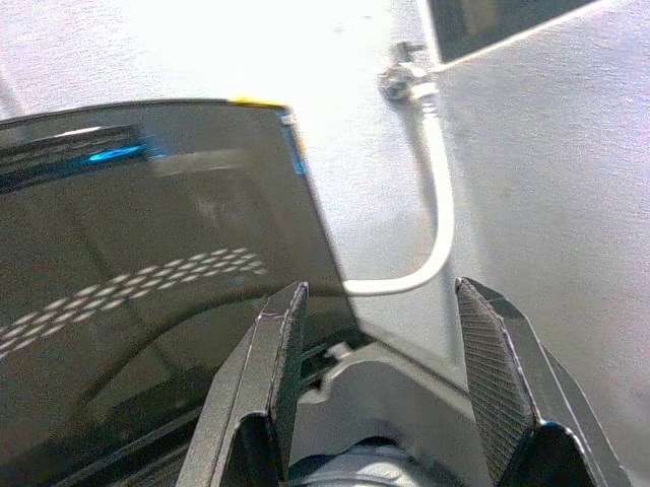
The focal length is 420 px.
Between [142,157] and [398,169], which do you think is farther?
[398,169]

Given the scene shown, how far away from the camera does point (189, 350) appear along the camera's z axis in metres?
0.401

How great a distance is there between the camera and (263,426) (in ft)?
0.228

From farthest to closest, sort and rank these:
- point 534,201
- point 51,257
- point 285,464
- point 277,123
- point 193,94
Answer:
1. point 534,201
2. point 193,94
3. point 277,123
4. point 51,257
5. point 285,464

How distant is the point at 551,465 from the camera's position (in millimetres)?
67

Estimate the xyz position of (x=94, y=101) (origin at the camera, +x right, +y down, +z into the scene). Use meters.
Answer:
(-0.254, -0.155, 0.450)

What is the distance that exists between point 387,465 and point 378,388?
10.3cm

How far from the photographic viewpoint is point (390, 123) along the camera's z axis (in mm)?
640

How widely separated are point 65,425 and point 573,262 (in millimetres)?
670

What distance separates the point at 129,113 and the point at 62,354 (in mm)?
215

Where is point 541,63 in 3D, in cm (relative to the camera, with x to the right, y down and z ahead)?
(28.0, -23.3, 53.1)

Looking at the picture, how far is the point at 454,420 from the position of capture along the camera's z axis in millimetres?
338

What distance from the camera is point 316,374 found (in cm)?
43.6

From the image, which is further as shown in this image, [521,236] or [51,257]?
[521,236]

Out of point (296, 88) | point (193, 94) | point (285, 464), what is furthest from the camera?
point (296, 88)

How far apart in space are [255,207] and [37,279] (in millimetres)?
194

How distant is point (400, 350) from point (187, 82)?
395 mm

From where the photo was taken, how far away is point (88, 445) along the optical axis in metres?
0.369

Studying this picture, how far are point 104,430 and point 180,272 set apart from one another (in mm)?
158

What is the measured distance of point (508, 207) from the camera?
68.8 cm

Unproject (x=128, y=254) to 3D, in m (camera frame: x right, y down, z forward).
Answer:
(-0.176, 0.010, 0.365)

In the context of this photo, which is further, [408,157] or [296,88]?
[408,157]

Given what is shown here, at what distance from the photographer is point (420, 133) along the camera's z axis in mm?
666
